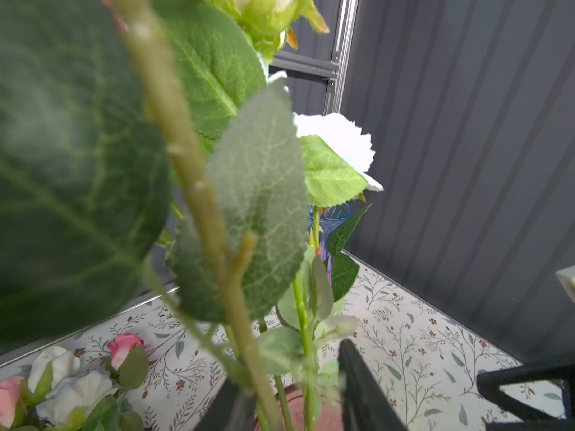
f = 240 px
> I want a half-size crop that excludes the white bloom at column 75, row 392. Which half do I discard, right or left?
left
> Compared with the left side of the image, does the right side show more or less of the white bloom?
less
